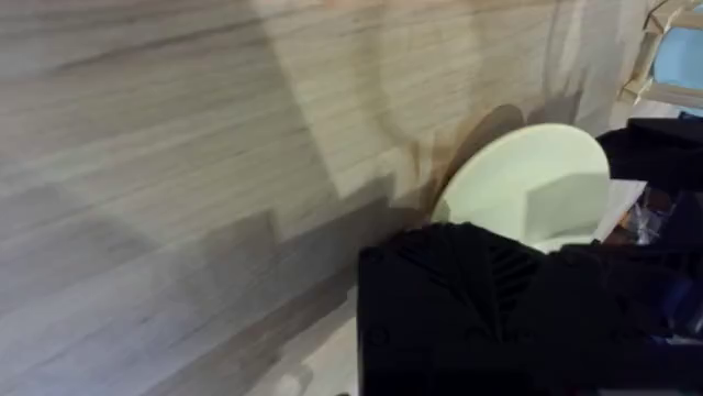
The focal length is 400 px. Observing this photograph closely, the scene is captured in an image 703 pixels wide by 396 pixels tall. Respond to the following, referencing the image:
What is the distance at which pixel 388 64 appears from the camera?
0.447 feet

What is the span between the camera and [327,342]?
180 mm

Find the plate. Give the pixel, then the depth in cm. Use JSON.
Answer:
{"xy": [533, 187], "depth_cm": 20.4}

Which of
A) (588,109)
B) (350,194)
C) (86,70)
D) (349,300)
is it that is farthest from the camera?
(588,109)

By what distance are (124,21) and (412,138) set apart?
112 mm

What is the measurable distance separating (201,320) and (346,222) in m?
0.062

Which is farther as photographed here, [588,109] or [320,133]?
[588,109]

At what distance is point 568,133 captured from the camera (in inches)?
7.70

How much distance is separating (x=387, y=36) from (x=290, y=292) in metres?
0.095

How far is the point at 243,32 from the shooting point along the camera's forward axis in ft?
0.313

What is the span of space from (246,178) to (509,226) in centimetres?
14.9

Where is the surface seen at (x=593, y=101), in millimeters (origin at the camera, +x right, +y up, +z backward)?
(208, 85, -338)

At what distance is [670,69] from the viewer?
39.4 cm

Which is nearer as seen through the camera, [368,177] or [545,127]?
[368,177]

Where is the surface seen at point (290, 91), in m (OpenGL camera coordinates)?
(-0.016, 0.031, -0.112)

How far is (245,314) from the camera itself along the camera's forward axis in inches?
5.30

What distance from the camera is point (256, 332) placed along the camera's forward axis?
0.143 meters

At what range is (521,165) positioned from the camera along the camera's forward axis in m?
0.197
